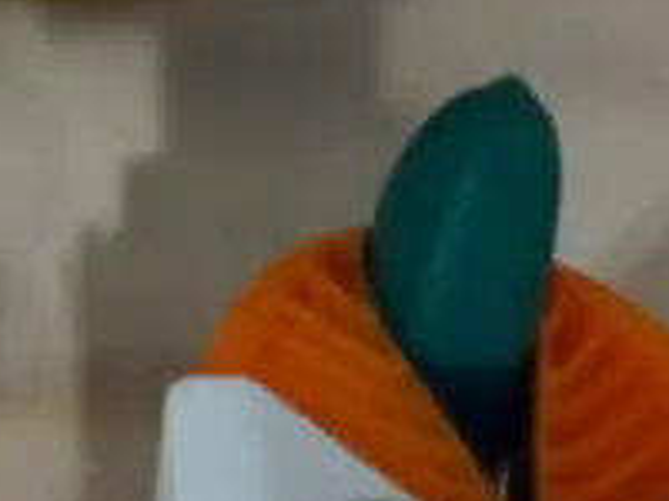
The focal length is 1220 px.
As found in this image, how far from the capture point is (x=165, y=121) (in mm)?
339

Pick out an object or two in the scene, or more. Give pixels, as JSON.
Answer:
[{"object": "vegetable", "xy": [466, 242]}]

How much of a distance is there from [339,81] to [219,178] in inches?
1.72

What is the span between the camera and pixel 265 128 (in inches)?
13.63

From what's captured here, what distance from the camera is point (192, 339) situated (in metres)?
0.347

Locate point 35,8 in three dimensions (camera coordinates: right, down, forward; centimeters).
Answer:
(-8.2, -6.7, 32.8)

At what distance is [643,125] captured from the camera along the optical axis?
1.222ft

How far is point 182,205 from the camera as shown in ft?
1.125

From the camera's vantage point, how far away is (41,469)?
340mm

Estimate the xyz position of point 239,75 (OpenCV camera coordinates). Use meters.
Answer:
(-0.027, -0.049, 0.343)

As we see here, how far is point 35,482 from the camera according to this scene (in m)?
0.340

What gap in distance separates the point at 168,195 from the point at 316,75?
2.11 inches

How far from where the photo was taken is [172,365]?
346 mm

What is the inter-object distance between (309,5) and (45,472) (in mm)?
153
